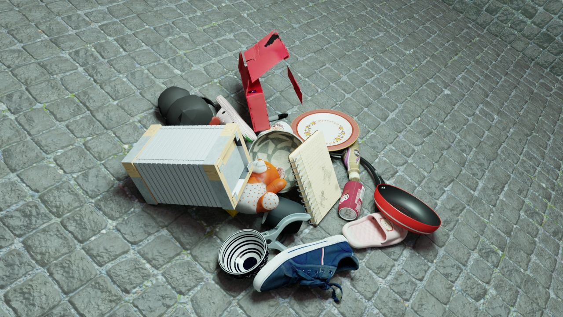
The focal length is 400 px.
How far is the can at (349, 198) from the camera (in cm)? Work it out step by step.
Edges: (356, 181), (346, 220)
Physical size across the line of sight: about 12.0 cm
Size in pixels = sqrt((356 - 346)^2 + (220 - 181)^2) = 40 px
Depth = focal length * physical size / size in pixels = 400 * 12.0 / 40 = 120.0 cm
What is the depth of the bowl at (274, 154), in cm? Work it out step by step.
Edges: (280, 130), (280, 193)
Physical size across the line of sight: about 18.2 cm
Size in pixels = 193 - 130 = 63 px
Depth = focal length * physical size / size in pixels = 400 * 18.2 / 63 = 115.6 cm
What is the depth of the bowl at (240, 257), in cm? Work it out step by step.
Edges: (218, 253), (268, 253)
Physical size across the line of sight: about 12.1 cm
Size in pixels = 268 - 218 = 50 px
Depth = focal length * physical size / size in pixels = 400 * 12.1 / 50 = 96.8 cm
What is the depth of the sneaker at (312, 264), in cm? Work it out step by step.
Edges: (253, 284), (358, 261)
Physical size across the line of sight: about 26.1 cm
Size in pixels = sqrt((358 - 253)^2 + (284 - 261)^2) = 107 px
Depth = focal length * physical size / size in pixels = 400 * 26.1 / 107 = 97.6 cm
